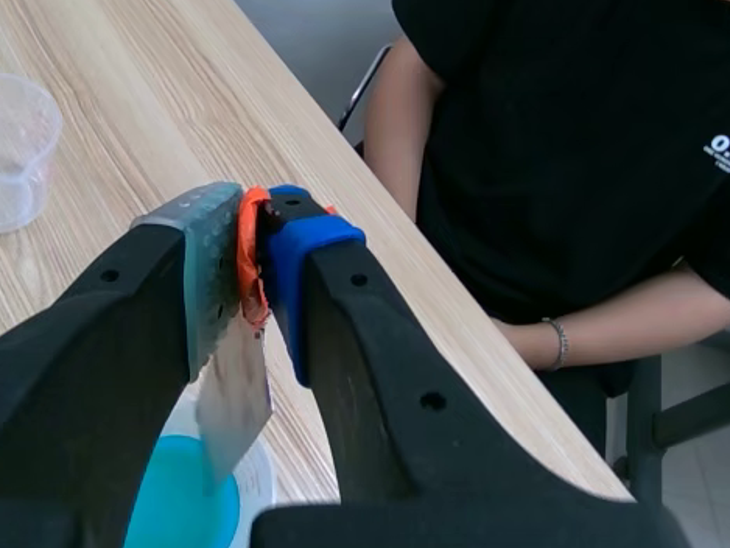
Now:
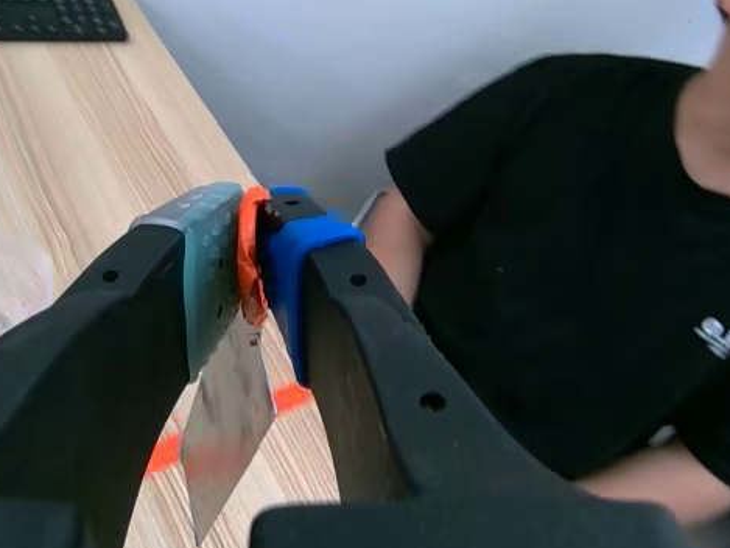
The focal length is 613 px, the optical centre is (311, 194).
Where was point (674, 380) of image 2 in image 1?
[682, 203]
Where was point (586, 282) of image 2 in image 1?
[595, 112]
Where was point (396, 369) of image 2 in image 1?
on the gripper
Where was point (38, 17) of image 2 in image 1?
out of view
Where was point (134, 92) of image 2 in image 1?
out of view
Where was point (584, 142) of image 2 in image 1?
out of view
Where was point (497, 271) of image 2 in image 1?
[505, 109]
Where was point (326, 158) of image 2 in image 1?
[331, 19]
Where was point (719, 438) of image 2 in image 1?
[725, 257]
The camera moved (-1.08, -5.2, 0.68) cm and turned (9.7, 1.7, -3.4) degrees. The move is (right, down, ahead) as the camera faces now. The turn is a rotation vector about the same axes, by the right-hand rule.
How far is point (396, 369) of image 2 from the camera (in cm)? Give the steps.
Same point in image 1: it moves with the camera, so can't triangulate
Depth by eye ≈ 7.0 cm
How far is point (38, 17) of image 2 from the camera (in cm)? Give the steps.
Same point in image 1: out of view, so can't triangulate
Depth by eye ≈ 71.8 cm
